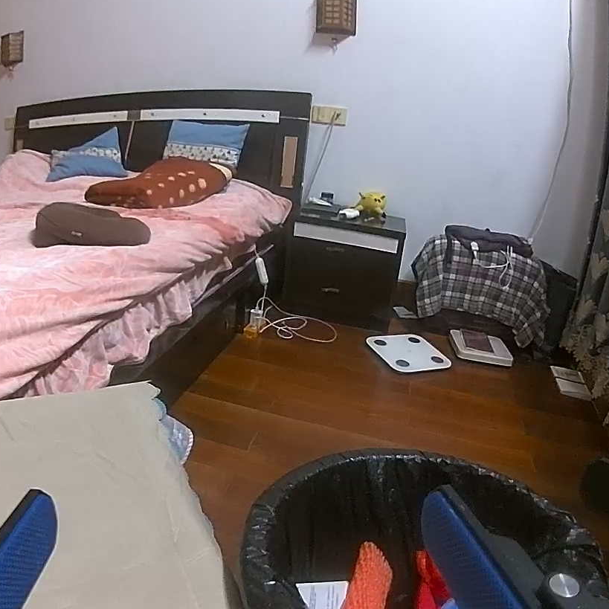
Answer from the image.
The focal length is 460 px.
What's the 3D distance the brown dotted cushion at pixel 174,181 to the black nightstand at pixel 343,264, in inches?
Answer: roughly 30.9 inches
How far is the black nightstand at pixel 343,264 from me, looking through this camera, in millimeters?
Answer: It's 1880 millimeters away.
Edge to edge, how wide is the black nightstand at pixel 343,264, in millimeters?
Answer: I'd estimate 483 millimeters.
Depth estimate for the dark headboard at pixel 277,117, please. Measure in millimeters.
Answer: Estimated at 1993 millimeters.
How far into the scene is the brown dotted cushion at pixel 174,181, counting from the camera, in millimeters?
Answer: Around 1698 millimeters.
